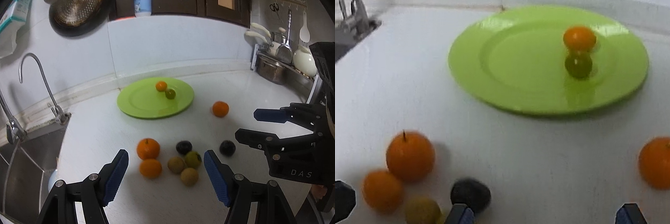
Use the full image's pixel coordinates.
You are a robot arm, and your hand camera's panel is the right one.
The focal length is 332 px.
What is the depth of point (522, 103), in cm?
29.1
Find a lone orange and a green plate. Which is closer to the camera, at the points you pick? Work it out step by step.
Lone orange: pixel (664, 162), depth ~ 22.9 cm
Green plate: pixel (518, 86), depth ~ 32.8 cm
Compare the depths: 22.9 < 32.8
Closer: lone orange
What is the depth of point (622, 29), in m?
0.389
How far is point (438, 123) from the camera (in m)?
0.294
